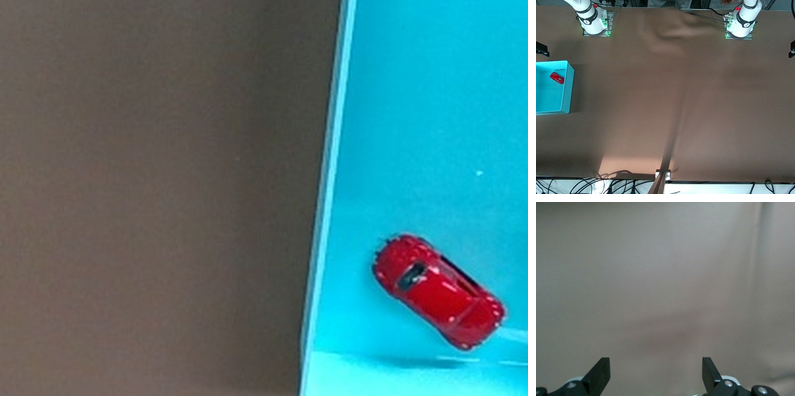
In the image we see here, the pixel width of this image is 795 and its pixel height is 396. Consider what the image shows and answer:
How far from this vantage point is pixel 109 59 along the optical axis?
51.5cm

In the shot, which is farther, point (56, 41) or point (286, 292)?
point (286, 292)

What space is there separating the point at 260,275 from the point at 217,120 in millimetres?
119

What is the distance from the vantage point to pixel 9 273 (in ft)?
1.797

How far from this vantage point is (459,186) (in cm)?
54.8

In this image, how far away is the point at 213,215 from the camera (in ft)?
1.787

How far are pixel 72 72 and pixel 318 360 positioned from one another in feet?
0.908

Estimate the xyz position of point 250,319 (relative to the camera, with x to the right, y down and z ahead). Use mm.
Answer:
(-11, 93, 566)

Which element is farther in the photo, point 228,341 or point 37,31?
point 228,341

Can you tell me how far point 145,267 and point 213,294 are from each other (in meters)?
0.055

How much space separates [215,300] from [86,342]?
107mm

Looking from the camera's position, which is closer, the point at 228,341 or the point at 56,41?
the point at 56,41

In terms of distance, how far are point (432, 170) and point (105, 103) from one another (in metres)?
0.235

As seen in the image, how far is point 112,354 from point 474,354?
0.279 meters

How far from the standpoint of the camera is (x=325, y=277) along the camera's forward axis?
561 millimetres

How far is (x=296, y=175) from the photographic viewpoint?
540 mm

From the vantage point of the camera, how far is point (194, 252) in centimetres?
55.1

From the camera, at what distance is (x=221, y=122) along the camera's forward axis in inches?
20.86

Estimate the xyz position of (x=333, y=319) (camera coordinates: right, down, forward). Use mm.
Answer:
(52, 93, 569)

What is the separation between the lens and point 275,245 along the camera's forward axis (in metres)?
0.553

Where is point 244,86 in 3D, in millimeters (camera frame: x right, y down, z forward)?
(-14, -76, 524)
